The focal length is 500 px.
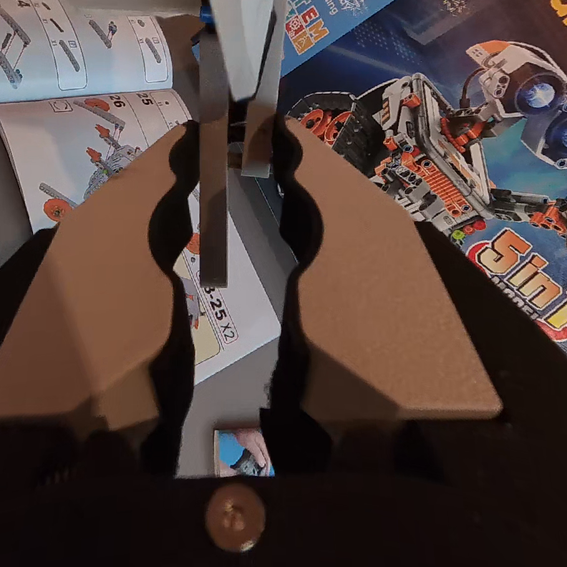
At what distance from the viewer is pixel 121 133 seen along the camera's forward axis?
290mm

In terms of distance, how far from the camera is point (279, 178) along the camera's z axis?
12.4 centimetres

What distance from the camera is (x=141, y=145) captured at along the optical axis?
0.30 m

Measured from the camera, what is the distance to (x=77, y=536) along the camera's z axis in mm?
55

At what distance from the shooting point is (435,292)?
0.09 m

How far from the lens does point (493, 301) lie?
3.32 inches

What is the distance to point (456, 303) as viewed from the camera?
0.274 feet
